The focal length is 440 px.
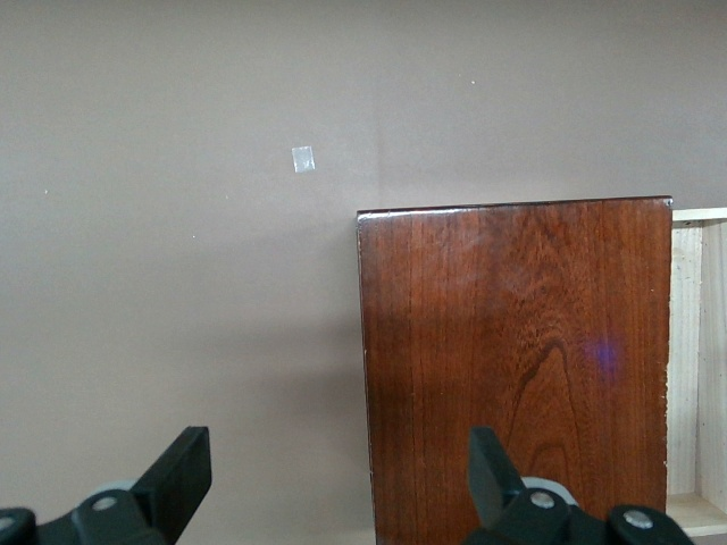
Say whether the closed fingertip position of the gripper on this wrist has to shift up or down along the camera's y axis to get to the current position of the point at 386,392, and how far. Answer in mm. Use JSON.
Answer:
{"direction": "down", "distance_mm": 31}

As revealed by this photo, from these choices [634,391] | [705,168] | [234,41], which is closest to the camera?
[634,391]

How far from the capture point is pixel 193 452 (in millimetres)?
138

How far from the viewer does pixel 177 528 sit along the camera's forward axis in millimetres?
128

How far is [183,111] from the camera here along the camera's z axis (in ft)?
1.725

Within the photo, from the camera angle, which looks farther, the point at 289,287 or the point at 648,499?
the point at 289,287

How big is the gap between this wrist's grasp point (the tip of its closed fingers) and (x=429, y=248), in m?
0.211

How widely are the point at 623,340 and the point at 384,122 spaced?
0.355 m

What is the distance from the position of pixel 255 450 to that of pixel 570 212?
0.473 metres

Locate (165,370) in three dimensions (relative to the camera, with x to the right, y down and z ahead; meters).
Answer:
(-0.257, 0.119, 0.558)

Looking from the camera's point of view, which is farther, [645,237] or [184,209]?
[184,209]

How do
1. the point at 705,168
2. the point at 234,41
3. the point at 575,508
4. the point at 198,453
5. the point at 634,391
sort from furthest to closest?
the point at 705,168 → the point at 234,41 → the point at 634,391 → the point at 198,453 → the point at 575,508

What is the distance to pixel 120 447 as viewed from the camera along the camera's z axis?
1.860ft

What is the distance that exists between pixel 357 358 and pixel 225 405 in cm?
18.1

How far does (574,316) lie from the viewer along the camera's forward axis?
0.359 m

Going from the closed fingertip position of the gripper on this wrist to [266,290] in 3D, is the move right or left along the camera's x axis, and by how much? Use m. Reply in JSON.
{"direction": "left", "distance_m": 0.116}

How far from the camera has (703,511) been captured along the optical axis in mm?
451

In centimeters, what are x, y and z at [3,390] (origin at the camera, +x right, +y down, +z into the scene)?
(-45.9, 14.2, 55.3)

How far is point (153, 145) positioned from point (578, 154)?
0.525 meters

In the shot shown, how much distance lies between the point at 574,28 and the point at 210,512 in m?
0.773

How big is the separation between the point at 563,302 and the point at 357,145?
30.9cm

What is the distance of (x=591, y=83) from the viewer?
1.781 ft

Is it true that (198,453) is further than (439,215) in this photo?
No

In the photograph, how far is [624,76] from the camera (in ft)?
1.784

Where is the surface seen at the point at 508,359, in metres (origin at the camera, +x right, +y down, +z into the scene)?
(0.116, 0.067, 0.360)

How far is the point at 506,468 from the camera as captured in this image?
12.1 cm

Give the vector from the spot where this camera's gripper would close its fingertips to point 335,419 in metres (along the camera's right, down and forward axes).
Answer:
(-0.031, 0.123, 0.410)
